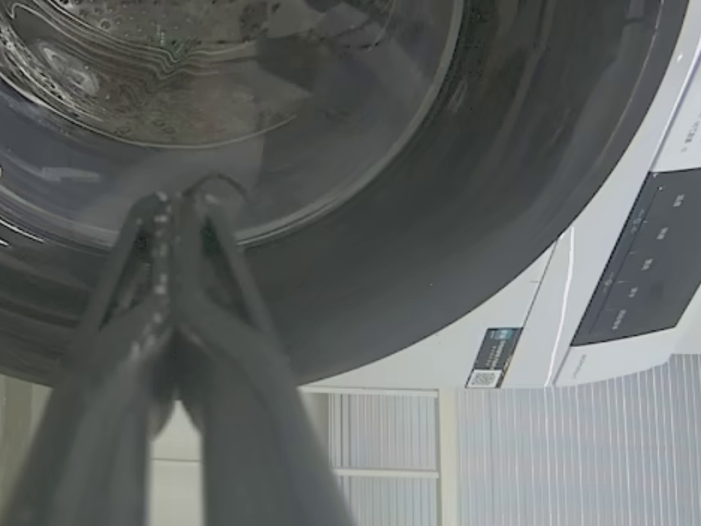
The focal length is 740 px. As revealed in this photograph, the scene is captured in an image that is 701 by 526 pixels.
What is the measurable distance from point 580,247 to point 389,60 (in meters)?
0.184

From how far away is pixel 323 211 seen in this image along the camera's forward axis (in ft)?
1.456

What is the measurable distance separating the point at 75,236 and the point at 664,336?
42.2 cm

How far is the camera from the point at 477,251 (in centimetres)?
42.9

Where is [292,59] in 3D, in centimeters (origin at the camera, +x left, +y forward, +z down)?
(3.2, 41.8, -11.8)

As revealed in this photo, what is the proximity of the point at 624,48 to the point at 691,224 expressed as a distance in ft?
0.653

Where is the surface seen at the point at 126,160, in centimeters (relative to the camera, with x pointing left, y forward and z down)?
(14.2, 45.2, -6.4)

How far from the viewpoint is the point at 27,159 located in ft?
1.388

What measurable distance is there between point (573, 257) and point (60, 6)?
35.4 cm

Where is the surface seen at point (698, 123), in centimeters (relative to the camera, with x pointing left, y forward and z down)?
(-19.7, 46.3, -8.2)

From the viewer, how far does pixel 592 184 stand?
1.305 feet

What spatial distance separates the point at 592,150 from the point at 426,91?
0.278 ft

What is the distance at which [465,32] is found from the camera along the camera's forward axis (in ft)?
1.228

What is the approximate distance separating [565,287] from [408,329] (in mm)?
126

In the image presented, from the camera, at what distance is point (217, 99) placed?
0.436m

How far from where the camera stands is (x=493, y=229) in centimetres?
42.0

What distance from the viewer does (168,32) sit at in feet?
1.344

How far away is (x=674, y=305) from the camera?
0.570 m
